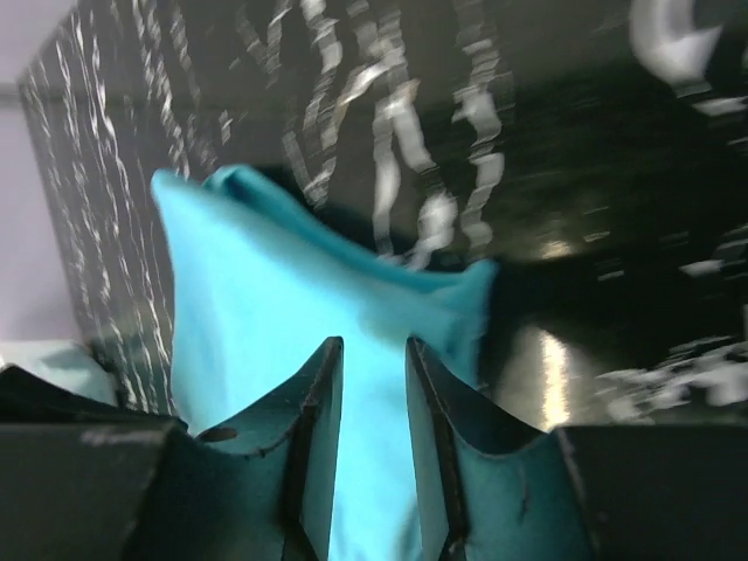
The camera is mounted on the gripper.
[request] fingertips to the cyan cloth at pixel column 269, row 283, forward component along the gripper's pointing direction only?
[reply] 62 millimeters
[request] need to line the fingers up with the cyan cloth at pixel column 269, row 283, which way, left or right?
[reply] left
